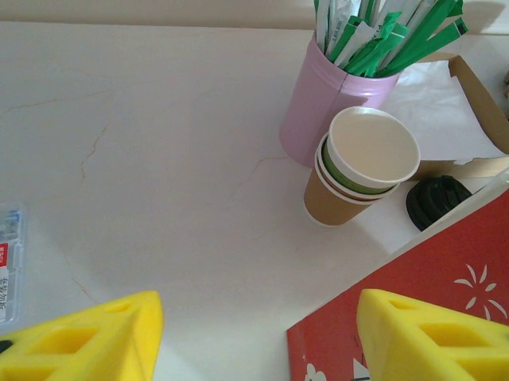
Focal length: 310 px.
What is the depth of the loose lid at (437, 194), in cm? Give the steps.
True size: about 8.0 cm
Edges: (409, 215), (456, 180)
Apparent size = sqrt((456 - 409)^2 + (215 - 180)^2) = 59 px
Distance from the camera = focal length * true size / apparent size = 310 * 8.0 / 59 = 42.0 cm
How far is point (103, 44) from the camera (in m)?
0.488
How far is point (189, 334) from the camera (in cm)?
30.4
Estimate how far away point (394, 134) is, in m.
0.301
